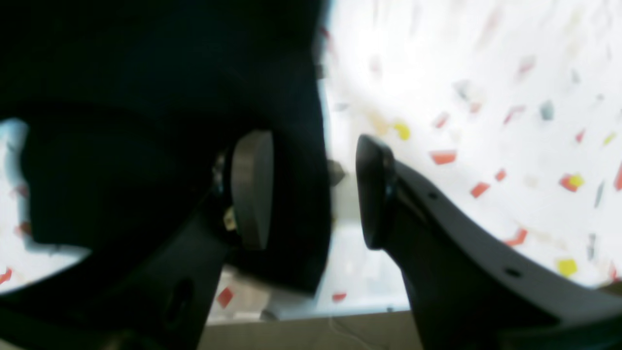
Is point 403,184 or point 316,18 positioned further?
point 316,18

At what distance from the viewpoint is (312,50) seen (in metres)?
0.126

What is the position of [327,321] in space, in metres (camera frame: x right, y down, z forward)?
(0.010, 0.085, 0.154)

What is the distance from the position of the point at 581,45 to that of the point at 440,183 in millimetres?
92

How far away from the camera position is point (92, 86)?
121 mm

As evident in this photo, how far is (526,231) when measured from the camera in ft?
0.466

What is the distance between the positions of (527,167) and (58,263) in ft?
0.831

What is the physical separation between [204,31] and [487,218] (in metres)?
0.167

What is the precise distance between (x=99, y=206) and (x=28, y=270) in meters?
0.084

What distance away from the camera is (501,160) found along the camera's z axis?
5.34 inches

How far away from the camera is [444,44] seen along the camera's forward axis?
12.7 cm

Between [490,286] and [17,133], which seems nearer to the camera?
[490,286]

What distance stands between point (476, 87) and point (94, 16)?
0.179m

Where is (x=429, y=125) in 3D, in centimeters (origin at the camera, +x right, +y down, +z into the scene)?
(6.0, -2.5, 13.4)

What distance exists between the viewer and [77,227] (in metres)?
0.134

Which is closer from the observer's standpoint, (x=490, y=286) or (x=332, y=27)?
(x=490, y=286)

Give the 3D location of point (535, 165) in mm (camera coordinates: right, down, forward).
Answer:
(115, -5, 135)

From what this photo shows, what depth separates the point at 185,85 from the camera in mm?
121

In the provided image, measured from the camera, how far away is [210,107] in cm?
12.3

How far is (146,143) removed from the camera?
0.125m

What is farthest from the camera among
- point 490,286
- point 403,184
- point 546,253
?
point 546,253

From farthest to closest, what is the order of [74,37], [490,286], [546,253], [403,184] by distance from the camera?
[546,253], [74,37], [403,184], [490,286]

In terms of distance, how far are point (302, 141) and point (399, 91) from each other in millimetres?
55
